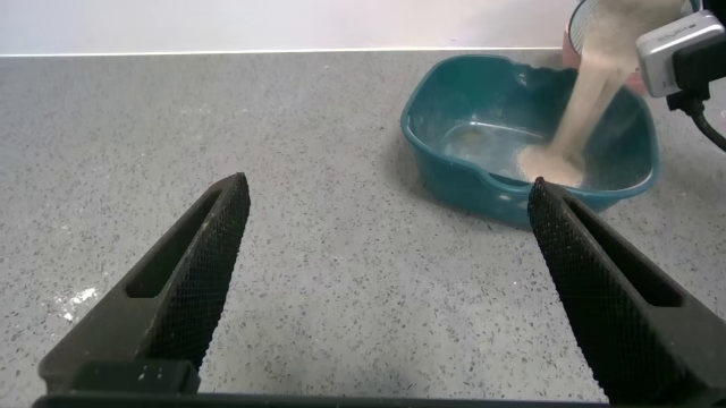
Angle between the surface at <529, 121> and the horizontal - 70 deg
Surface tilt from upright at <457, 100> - 18 deg
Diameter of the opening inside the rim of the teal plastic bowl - 0.21 m
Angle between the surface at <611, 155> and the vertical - 13 deg
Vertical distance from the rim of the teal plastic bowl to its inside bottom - 0.08 m
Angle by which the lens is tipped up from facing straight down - 43 deg
